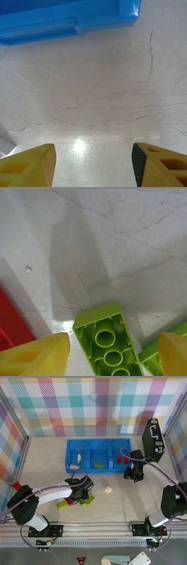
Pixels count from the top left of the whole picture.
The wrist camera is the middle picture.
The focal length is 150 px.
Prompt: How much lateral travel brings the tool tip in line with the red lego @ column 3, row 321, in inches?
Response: Left 2.6in.

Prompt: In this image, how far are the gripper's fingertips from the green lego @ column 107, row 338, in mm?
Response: Roughly 10mm.

